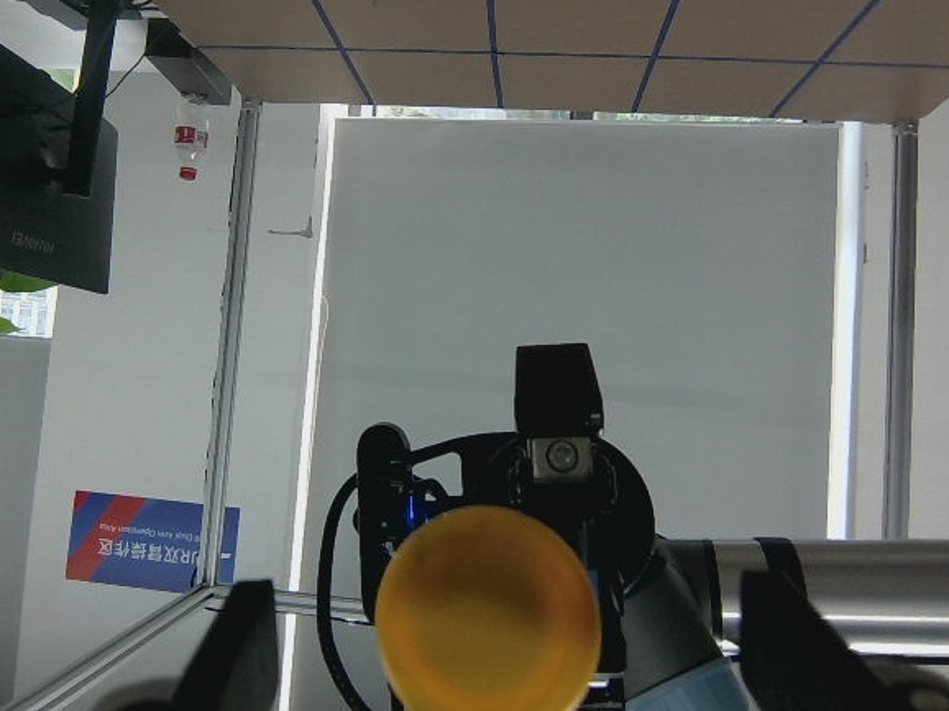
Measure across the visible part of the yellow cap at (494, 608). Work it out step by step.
Actual span ≈ 4.3 cm
Opposite edges: (376, 608), (596, 608)
Apparent span = 596 − 376 = 220 px
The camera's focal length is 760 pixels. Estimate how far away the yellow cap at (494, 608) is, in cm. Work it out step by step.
Distance = focal length × actual span ÷ apparent span = 760 × 4.3 ÷ 220 = 14.9 cm
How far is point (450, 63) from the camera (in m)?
1.216
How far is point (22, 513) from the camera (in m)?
2.657
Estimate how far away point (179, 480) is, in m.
2.533
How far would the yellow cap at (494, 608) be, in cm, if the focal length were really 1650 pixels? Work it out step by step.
Distance = focal length × actual span ÷ apparent span = 1650 × 4.3 ÷ 220 = 32.2 cm
